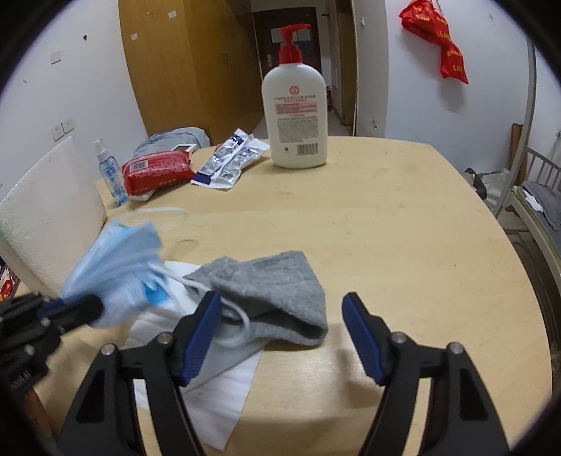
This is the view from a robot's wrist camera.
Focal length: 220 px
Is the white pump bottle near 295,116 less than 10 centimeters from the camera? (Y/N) N.
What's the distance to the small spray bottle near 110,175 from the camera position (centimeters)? From the lens, the small spray bottle near 110,175 is about 26.9 centimeters away.
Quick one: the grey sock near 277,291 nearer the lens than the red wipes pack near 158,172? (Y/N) Y.
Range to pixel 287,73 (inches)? The range from the camera to pixel 287,73 is 7.7 inches.
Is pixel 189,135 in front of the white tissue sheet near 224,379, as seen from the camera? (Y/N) N.
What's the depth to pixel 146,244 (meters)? The distance from the camera to pixel 146,244 is 0.143 meters.
